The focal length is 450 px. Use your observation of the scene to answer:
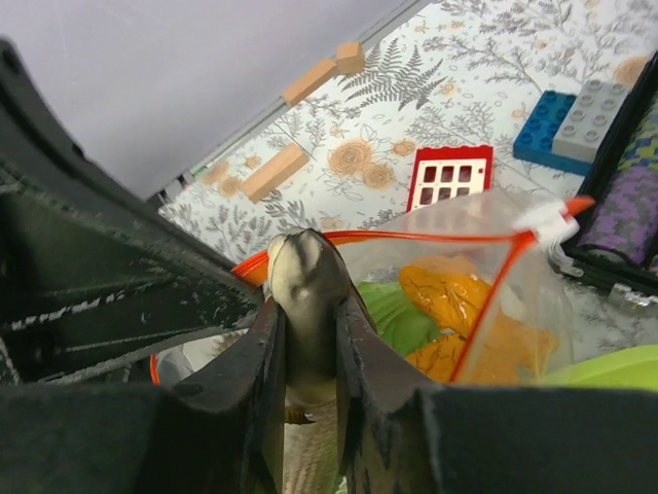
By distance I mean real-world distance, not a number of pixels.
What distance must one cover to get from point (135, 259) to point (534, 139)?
0.347 metres

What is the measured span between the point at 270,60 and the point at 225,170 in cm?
16.8

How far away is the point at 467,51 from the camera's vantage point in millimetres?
474

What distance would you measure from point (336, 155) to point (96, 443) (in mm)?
451

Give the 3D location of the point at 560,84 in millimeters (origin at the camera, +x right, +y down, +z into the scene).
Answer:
(214, -149, 416)

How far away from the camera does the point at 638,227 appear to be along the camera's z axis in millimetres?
291

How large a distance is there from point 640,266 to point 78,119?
549 millimetres

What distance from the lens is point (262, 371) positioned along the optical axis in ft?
0.280

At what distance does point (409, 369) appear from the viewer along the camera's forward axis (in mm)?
86

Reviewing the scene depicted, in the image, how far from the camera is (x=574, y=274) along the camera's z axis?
30.9 centimetres

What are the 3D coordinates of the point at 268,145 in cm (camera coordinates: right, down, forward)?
(-6.9, -11.6, 51.0)

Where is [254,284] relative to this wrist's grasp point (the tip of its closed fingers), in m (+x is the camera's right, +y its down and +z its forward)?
(-0.021, -0.007, 0.008)

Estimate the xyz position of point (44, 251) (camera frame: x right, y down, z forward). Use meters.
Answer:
(-0.083, 0.001, 0.126)

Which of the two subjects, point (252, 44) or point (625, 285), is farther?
point (252, 44)

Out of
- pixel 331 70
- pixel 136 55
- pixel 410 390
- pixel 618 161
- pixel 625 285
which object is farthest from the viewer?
pixel 331 70

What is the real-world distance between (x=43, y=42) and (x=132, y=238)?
421 millimetres

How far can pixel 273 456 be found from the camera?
3.13 inches

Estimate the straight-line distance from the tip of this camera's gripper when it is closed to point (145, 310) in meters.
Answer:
0.054

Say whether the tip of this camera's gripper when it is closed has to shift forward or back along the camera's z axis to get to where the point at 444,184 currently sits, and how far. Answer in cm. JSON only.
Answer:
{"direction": "forward", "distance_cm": 22.1}

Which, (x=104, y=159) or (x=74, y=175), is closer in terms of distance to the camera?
(x=74, y=175)

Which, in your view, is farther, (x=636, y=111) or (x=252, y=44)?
(x=252, y=44)

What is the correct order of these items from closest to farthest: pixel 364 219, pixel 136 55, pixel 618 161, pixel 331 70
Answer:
1. pixel 618 161
2. pixel 364 219
3. pixel 136 55
4. pixel 331 70

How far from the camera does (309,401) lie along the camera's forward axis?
0.134m

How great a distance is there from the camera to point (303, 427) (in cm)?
14.0

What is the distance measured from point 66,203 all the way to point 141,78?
0.448 m

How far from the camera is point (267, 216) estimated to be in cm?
46.1

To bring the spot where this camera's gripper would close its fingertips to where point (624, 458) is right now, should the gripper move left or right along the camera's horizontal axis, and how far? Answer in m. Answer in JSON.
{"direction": "right", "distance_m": 0.026}
